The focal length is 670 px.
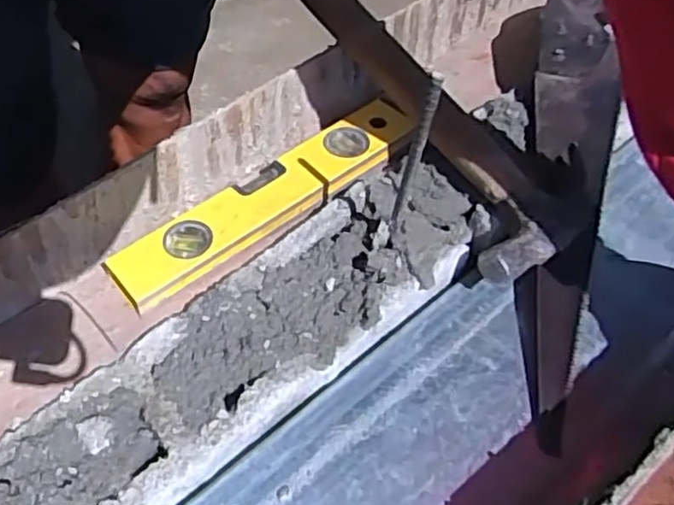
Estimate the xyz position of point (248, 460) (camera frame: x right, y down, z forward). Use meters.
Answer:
(-0.060, 0.131, 0.435)

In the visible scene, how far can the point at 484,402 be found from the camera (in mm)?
475

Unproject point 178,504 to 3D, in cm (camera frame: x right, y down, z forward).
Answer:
(-9.9, 15.2, 41.0)

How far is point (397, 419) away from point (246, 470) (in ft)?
0.336

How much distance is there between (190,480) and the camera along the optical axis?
16.19 inches

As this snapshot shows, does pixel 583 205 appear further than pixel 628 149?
No

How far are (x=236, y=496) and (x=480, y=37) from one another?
52.9cm

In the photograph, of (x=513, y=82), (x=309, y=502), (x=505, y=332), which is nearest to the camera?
(x=309, y=502)

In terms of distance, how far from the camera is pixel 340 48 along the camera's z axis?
58.0cm

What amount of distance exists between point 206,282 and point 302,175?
11.9 cm

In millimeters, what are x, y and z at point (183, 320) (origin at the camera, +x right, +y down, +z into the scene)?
(-109, 47, 460)

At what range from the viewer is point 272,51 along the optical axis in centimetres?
138.9

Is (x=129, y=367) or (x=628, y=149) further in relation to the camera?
(x=628, y=149)

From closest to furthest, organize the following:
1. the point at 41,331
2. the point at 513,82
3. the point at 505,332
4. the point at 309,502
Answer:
the point at 309,502 → the point at 41,331 → the point at 505,332 → the point at 513,82

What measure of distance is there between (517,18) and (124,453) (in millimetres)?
597

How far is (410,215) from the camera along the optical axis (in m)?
0.524

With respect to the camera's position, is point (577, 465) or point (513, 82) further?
point (513, 82)

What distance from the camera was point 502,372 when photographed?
0.493 meters

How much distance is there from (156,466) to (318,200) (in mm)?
242

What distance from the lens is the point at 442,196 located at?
0.546m

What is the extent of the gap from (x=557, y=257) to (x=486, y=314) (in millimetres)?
67

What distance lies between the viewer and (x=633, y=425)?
0.477 metres

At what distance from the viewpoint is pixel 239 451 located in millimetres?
441
